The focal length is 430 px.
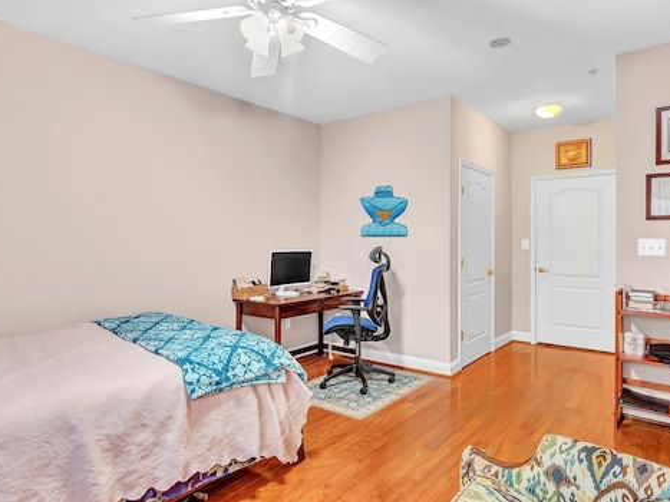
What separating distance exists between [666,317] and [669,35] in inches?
69.4

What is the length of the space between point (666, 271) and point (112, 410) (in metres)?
3.25

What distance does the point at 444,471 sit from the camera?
7.59 ft

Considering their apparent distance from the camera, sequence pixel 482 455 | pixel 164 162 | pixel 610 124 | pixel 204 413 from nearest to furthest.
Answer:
1. pixel 482 455
2. pixel 204 413
3. pixel 164 162
4. pixel 610 124

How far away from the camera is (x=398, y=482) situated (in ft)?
7.25

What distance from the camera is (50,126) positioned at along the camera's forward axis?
2.85 m

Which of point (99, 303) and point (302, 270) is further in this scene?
point (302, 270)

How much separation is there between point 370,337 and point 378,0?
2.47 metres

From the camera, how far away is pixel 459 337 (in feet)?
13.2

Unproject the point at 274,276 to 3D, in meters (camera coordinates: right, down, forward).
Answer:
(-0.57, 0.24, 4.11)

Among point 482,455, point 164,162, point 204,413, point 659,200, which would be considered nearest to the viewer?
point 482,455

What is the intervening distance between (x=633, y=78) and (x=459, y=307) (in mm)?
2253

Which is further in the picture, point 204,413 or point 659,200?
point 659,200

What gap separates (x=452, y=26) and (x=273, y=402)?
240 centimetres

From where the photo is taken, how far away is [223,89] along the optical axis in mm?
3731

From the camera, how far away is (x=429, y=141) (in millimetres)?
3944

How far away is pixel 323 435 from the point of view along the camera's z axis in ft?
8.96

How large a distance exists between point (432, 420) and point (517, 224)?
119 inches

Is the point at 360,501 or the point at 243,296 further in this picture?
the point at 243,296

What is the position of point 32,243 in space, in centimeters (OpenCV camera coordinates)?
(-194, -5, 279)

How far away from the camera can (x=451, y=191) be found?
3872 mm

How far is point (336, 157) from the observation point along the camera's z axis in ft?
15.4

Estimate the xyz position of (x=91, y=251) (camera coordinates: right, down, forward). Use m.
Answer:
(-1.71, 0.00, 3.06)
